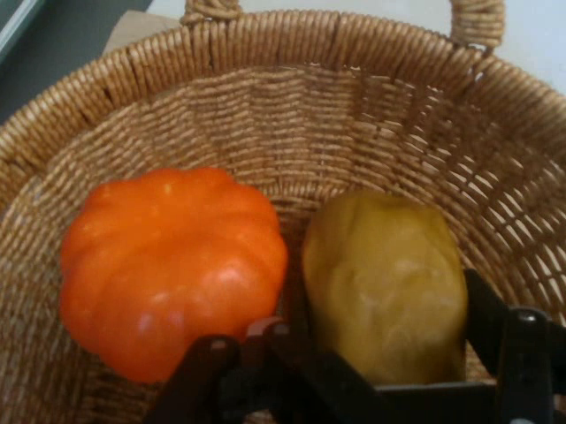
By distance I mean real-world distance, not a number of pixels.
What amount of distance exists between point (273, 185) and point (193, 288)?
0.092m

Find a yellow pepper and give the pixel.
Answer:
[387, 288]

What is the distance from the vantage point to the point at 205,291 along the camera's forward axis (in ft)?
0.508

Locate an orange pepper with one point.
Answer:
[167, 265]

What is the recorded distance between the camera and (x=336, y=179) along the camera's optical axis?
235mm

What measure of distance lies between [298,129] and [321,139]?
1.1 centimetres

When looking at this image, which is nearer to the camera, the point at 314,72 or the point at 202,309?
the point at 202,309

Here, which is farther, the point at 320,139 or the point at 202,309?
the point at 320,139

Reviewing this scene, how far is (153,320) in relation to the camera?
0.153 metres

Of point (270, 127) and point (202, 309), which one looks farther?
point (270, 127)

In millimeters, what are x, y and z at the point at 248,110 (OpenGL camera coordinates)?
(-15, 42, -221)

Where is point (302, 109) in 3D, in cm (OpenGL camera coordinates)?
(0.8, 4.2, -22.1)

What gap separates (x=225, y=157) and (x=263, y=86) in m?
0.036

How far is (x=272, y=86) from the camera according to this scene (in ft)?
0.705

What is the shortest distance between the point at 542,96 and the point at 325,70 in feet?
0.256

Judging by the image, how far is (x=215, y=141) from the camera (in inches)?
8.92

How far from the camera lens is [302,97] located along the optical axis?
0.717 ft

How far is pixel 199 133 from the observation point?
22.3 centimetres

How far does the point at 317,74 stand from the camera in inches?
8.35
